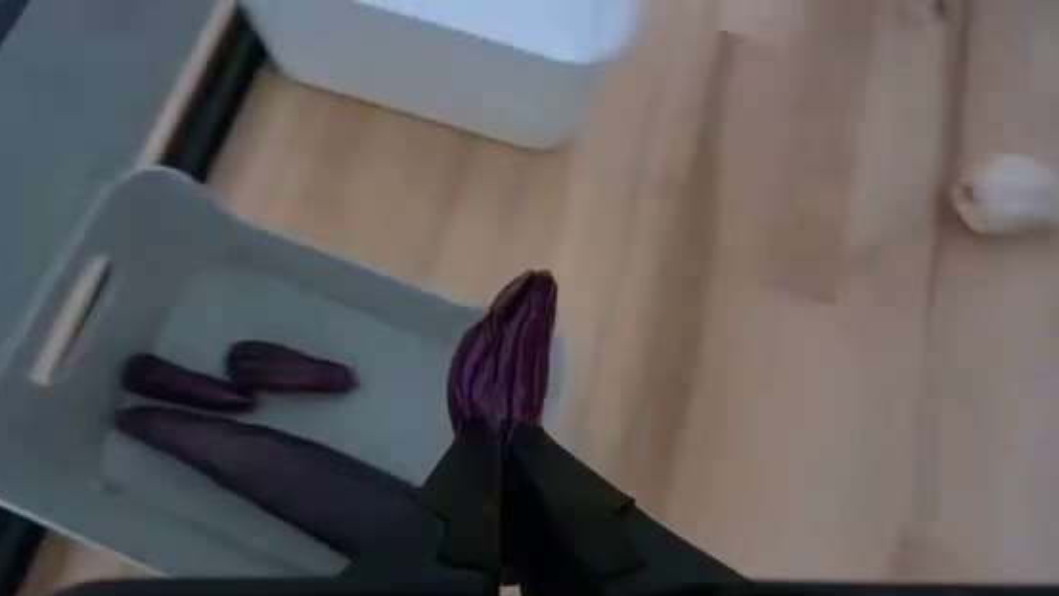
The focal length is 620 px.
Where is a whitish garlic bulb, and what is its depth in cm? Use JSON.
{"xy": [1008, 200], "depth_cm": 31.4}
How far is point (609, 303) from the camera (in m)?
0.320
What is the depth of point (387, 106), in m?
0.344
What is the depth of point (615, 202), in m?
0.335
